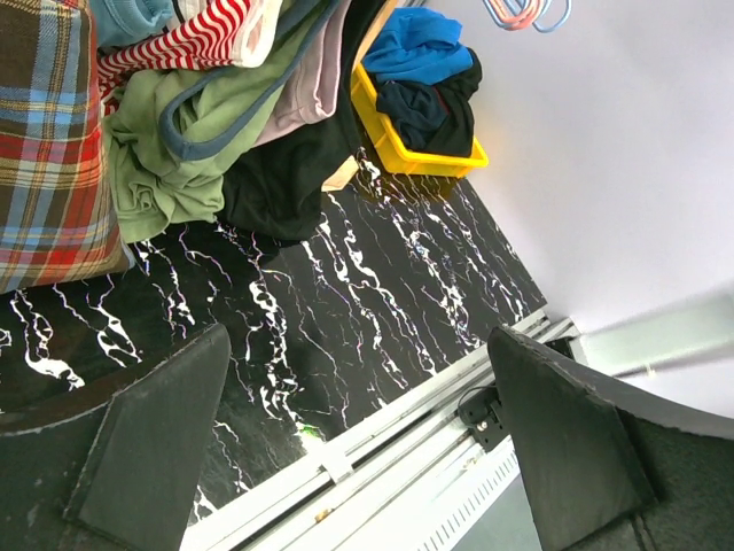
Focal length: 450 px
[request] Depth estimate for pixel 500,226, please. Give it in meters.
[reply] The depth is 0.930 m.
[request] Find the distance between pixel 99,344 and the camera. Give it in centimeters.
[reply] Pixel 99,344 sits about 40.9 cm away.
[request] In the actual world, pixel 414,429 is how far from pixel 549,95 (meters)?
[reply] Straight line: 0.645 m.
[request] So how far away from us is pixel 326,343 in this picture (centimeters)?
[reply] I'd say 54.8 cm.
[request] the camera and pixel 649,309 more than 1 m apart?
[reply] No
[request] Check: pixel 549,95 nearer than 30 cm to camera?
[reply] No
